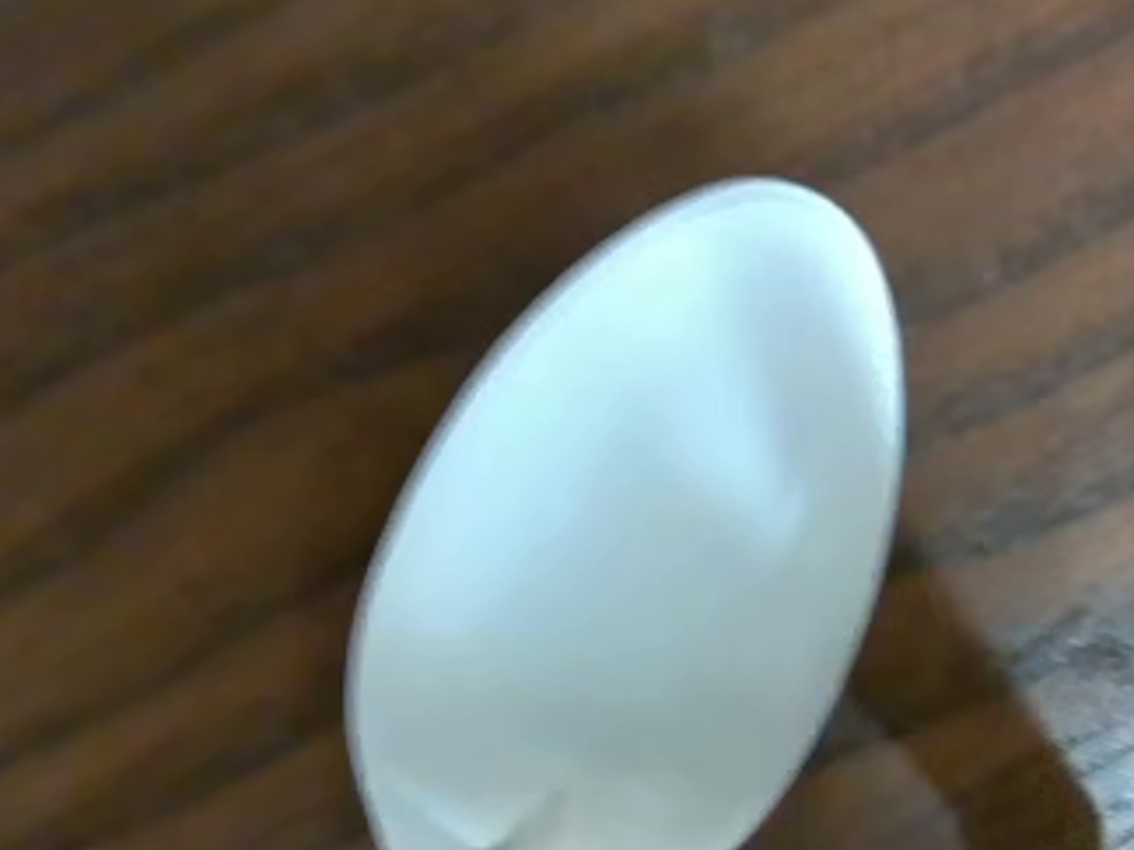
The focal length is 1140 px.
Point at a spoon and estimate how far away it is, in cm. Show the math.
Pixel: (645, 547)
Edge pixels: (360, 607), (767, 810)
Span in the image = sqrt((767 - 360)^2 + (810 - 607)^2) = 455 px
Actual span ≈ 3.9 cm
Distance from the camera = focal length * actual span / span in the image = 1140 * 3.9 / 455 = 9.8 cm
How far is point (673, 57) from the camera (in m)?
0.085
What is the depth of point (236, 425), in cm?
8.9
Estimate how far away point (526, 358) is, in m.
0.087
